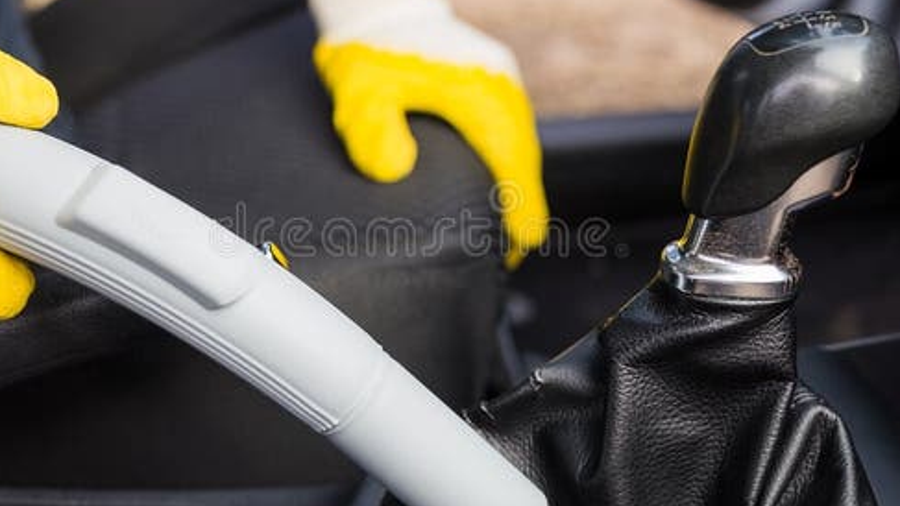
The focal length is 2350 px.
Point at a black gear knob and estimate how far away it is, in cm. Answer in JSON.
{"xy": [777, 148], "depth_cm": 75.1}
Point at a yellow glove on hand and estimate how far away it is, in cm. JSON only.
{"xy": [416, 72], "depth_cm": 97.0}
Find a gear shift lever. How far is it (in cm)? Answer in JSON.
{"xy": [695, 385], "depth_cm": 79.2}
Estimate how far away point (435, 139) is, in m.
0.962
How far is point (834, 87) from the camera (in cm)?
74.3
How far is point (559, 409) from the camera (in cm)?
81.2
